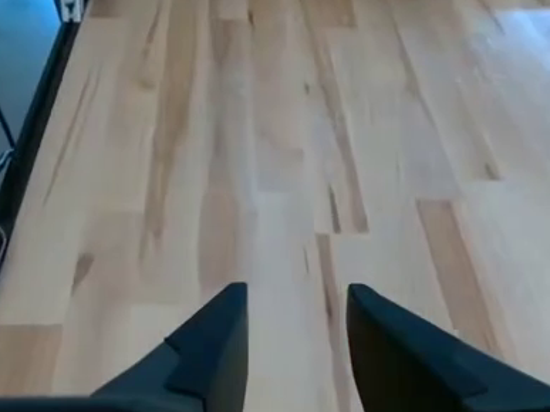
| point 39,93 depth value | 43 centimeters. |
| point 266,274 depth value | 33 centimeters. |
| point 58,311 depth value | 30 centimeters. |
| point 537,124 depth value | 46 centimeters. |
| point 310,324 depth value | 31 centimeters. |
| point 360,236 depth value | 36 centimeters. |
